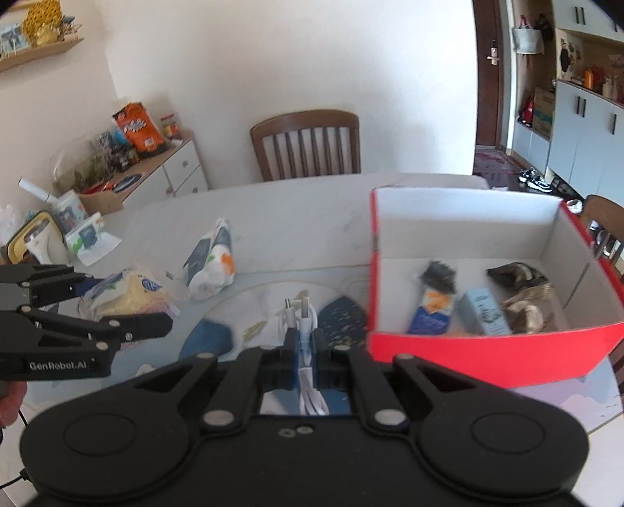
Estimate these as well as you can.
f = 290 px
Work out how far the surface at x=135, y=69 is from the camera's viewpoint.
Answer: 922 mm
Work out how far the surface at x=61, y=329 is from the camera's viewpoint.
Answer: 113 mm
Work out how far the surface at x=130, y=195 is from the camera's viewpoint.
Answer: 769 mm
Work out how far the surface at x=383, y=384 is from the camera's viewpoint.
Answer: 71 mm
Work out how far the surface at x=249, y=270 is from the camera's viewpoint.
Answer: 430 mm
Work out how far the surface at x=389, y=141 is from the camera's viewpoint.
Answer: 1146 mm
